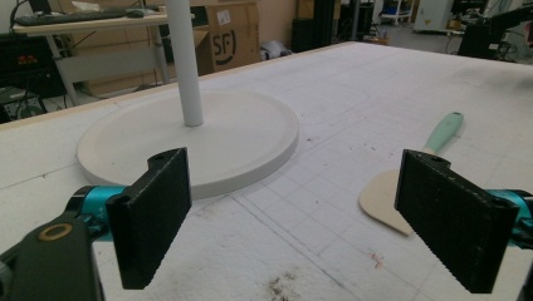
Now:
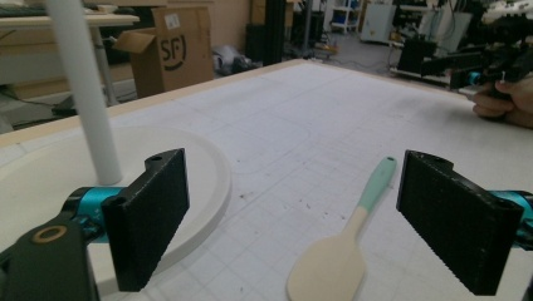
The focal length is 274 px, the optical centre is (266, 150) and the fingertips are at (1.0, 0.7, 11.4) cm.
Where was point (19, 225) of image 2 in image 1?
[130, 150]
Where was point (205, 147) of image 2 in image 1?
[272, 103]
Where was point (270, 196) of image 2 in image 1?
[336, 140]
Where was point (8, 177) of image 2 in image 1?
[115, 121]
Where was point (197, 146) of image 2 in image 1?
[266, 103]
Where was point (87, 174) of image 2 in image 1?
[176, 119]
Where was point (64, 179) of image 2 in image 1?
[158, 123]
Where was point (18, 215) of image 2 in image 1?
[128, 144]
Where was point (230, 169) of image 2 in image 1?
[297, 120]
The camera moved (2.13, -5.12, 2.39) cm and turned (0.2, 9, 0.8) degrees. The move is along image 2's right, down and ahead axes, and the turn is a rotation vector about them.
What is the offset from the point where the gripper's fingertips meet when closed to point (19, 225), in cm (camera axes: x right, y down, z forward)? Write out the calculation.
Same point in image 1: (130, 150)
Lens distortion: small
Corrected for the turn = (130, 150) rotated by (-0.2, -9, -0.8) degrees = (71, 153)
Parallax in y = 153 - 225 = -72 px
Pixels from centre = 153 - 150 = 3 px
Depth = (focal length * move down - pixels from centre * move ahead) / parallax = (274 * (-5.12) - 3 * 2.39) / (-72) = (-1402.88 - 7.17) / (-72) = -1410.05 / (-72) = 19.6 cm
Right of the camera ≈ -17.9 cm
Down from the camera ≈ 5.4 cm
From the fingertips = (right, down, depth) - fingertips = (-17.9, 5.4, 19.6) - (1.0, 0.7, 11.4) = (-18.9, 4.7, 8.2) cm
Between the fingers? no
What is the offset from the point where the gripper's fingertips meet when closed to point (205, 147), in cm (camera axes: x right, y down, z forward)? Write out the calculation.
Same point in image 1: (272, 103)
Lens distortion: small
Corrected for the turn = (272, 103) rotated by (-0.2, -9, -0.8) degrees = (228, 104)
Parallax in y = 104 - 147 = -43 px
Pixels from centre = 104 - 150 = -46 px
Depth = (focal length * move down - pixels from centre * move ahead) / parallax = (274 * (-5.12) - (-46) * 2.39) / (-43) = (-1402.88 - (-109.94)) / (-43) = -1292.94 / (-43) = 30.1 cm
Right of the camera = (x - centre x) * depth / focal length = (205 - 266) * 30.1 / 274 = -6.7 cm
Down from the camera = (y - centre y) * depth / focal length = (147 - 150) * 30.1 / 274 = -0.3 cm
From the fingertips = (right, down, depth) - fingertips = (-6.7, -0.3, 30.1) - (1.0, 0.7, 11.4) = (-7.7, -1.0, 18.7) cm
Between the fingers? no
